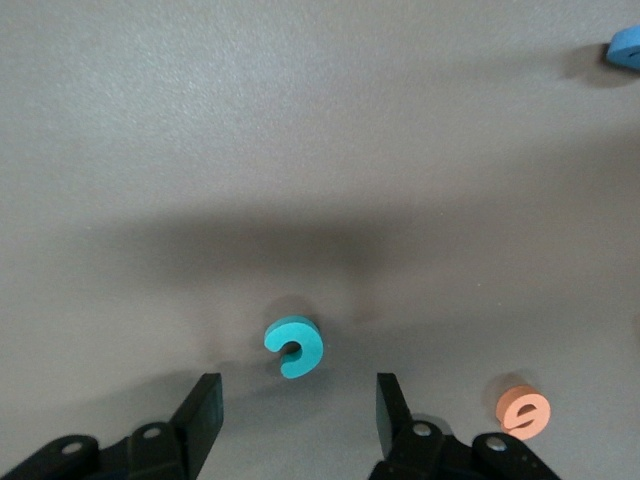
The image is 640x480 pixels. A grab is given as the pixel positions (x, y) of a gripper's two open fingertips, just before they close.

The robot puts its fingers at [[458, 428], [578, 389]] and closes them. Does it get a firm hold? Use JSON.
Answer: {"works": true}

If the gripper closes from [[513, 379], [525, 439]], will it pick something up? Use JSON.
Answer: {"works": true}

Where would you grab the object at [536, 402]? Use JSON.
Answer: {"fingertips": [[473, 409], [565, 408]]}

